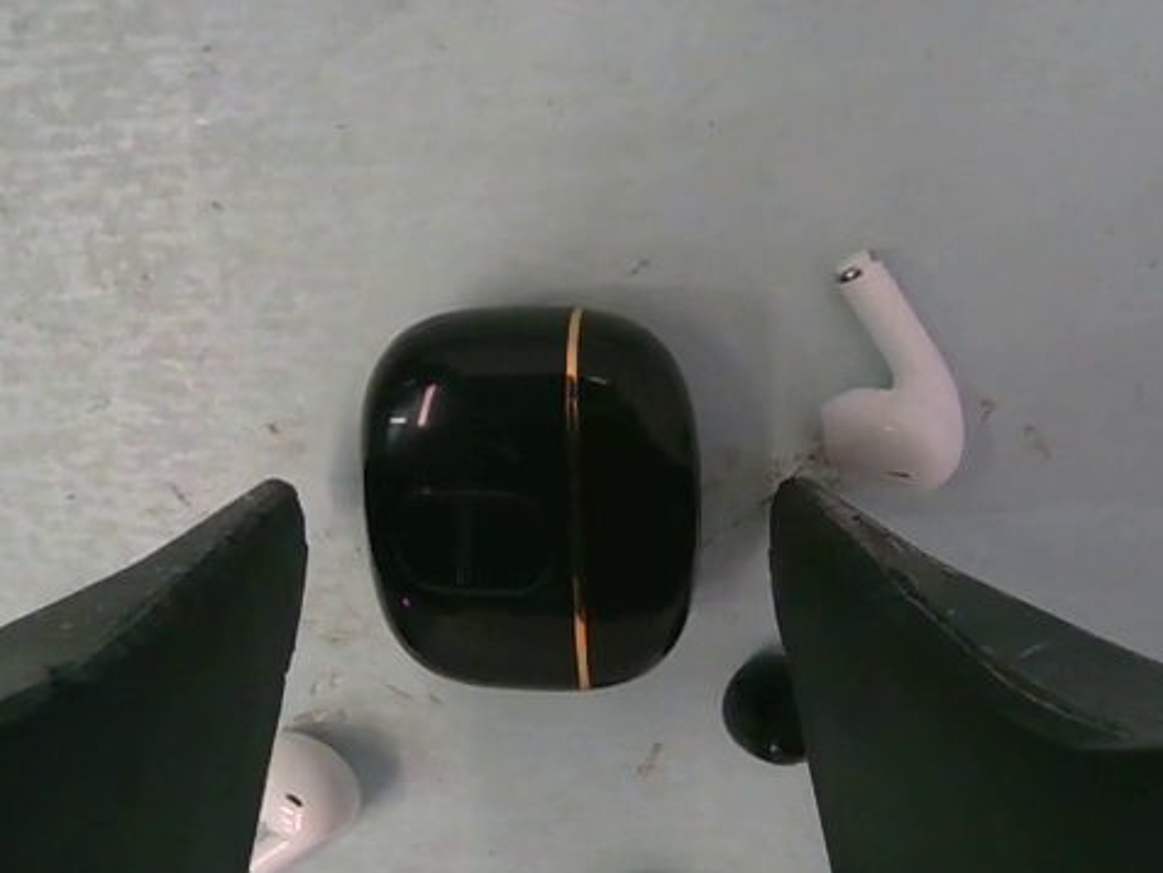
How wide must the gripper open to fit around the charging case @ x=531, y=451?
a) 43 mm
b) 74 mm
a
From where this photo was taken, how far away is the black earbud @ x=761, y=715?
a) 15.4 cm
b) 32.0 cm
a
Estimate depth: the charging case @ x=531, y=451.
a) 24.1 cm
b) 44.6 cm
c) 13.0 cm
c
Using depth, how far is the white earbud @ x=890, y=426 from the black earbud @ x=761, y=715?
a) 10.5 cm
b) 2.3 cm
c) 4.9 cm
c
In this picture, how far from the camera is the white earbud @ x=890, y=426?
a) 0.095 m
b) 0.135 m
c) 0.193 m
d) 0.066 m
b
